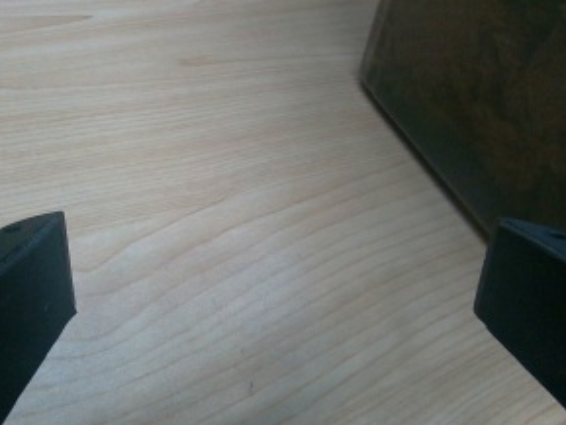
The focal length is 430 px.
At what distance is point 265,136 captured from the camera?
20.0cm

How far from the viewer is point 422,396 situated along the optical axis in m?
0.141

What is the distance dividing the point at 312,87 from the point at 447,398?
0.524 feet

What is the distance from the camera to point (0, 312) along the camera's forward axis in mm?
63

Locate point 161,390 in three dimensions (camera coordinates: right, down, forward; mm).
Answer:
(-37, 54, 123)

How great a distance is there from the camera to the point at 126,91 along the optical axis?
199 millimetres

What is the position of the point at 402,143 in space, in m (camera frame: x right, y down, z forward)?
(0.058, -0.034, 0.219)

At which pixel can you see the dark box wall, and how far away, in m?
(525, 110), 0.162 m

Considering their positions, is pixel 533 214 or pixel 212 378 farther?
pixel 533 214

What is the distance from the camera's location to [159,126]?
190mm

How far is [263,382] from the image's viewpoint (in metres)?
0.132

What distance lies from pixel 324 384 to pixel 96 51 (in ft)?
0.632

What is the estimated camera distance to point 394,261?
172mm

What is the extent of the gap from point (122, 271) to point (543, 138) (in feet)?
0.505

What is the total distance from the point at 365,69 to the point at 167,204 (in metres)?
0.134

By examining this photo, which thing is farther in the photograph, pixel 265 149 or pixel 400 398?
pixel 265 149

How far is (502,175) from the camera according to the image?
175mm

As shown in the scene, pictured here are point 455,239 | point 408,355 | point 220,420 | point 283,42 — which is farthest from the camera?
point 283,42
